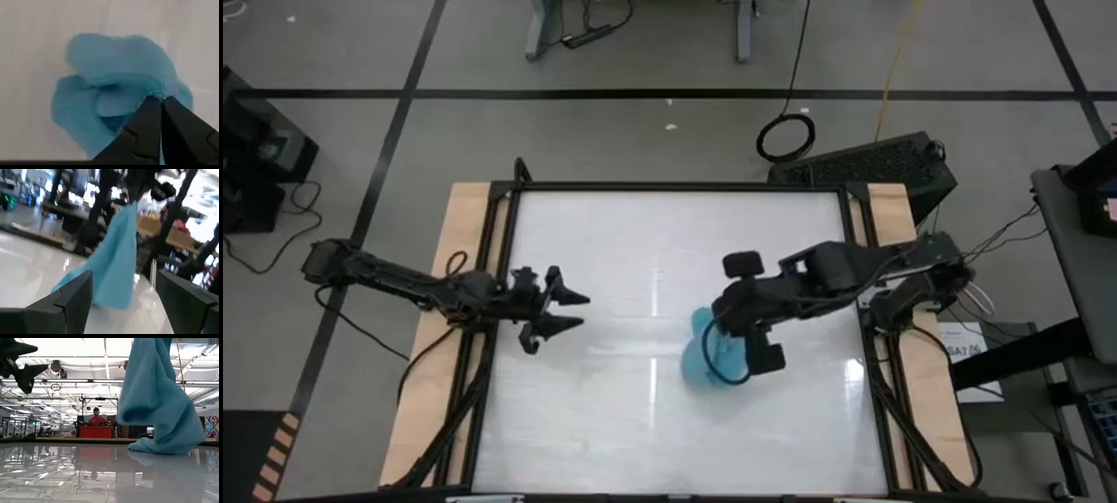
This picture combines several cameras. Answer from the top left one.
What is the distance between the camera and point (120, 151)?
approximately 0.063 m
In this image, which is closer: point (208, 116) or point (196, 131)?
point (196, 131)
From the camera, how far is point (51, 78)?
approximately 0.388 m
